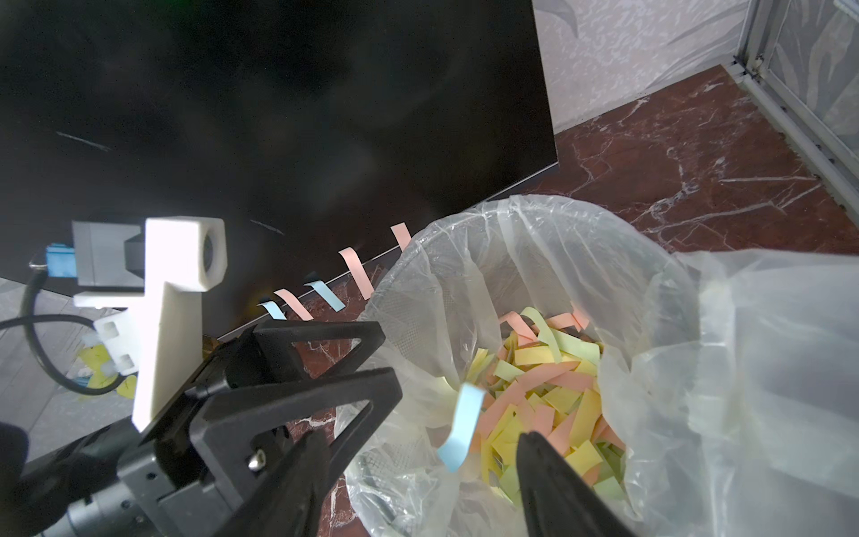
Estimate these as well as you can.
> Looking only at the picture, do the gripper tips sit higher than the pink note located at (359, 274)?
no
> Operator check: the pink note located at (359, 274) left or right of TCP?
left
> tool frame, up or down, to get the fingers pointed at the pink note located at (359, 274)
down
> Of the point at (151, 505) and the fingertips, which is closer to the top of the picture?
the fingertips
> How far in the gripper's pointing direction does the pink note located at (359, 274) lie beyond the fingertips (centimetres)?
31.3
